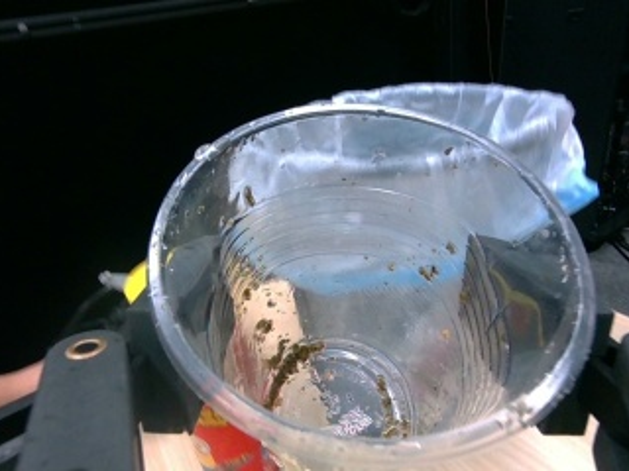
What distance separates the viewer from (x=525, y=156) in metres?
0.256

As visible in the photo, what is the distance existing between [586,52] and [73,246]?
1.636 metres

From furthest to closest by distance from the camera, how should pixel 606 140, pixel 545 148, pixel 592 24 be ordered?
pixel 606 140 > pixel 592 24 > pixel 545 148

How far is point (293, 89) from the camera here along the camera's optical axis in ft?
4.345

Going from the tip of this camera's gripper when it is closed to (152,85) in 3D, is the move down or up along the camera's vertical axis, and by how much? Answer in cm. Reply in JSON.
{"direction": "up", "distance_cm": 38.9}

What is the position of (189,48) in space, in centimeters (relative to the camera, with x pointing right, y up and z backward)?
(-32.5, 48.8, -110.1)

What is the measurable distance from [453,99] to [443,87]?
1.6cm

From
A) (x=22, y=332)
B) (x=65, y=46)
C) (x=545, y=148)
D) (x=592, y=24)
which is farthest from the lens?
(x=592, y=24)

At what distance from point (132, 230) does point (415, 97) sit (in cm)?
95.5

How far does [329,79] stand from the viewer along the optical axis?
1.390 meters

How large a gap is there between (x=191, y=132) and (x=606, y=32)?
1304mm

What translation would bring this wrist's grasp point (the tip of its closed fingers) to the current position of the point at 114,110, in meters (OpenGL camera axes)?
(-0.500, 0.315, -0.930)

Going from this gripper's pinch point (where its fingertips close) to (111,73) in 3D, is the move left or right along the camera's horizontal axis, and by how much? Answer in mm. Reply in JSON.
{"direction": "left", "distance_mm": 495}

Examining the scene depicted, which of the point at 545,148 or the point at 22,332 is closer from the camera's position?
the point at 545,148

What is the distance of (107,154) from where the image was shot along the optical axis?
1061mm

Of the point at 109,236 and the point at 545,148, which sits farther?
the point at 109,236

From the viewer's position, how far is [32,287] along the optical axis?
3.437 ft

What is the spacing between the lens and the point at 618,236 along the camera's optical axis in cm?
174.6

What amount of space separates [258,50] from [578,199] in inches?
44.35

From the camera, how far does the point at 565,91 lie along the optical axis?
1.446 metres

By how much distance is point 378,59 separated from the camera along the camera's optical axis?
4.836 ft

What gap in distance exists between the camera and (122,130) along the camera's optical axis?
106.6 cm

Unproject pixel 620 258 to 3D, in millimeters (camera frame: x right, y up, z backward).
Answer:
(1160, -86, -1628)

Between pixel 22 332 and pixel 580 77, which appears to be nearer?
pixel 22 332

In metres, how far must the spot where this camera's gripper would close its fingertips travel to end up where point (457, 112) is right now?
0.342

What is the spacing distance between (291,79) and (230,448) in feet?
3.879

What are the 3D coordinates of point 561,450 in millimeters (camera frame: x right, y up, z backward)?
(205, -179, -356)
